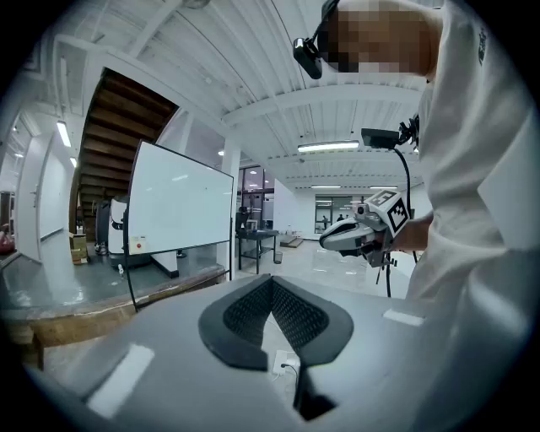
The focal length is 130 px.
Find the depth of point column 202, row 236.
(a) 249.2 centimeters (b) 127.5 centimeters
b
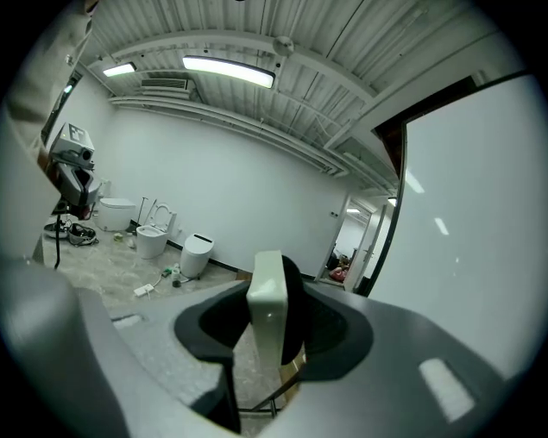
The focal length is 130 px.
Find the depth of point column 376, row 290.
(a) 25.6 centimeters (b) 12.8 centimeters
a
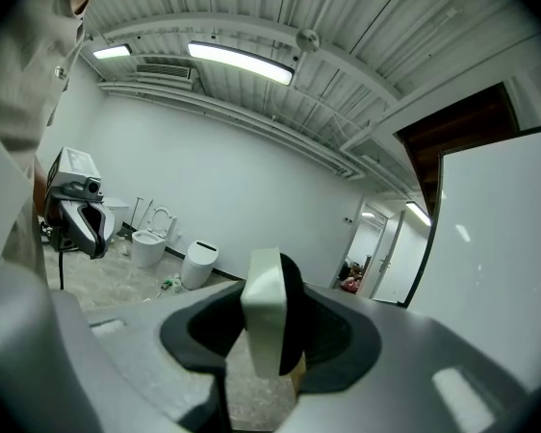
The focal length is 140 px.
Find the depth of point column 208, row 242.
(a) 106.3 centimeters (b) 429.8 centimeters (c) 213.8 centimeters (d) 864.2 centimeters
c
